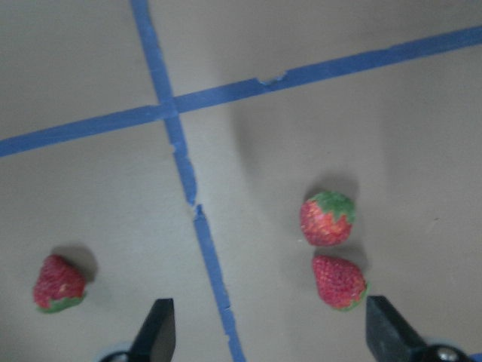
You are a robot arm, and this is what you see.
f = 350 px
1. whats the distance gripper tips -> the lone strawberry
140 millimetres.
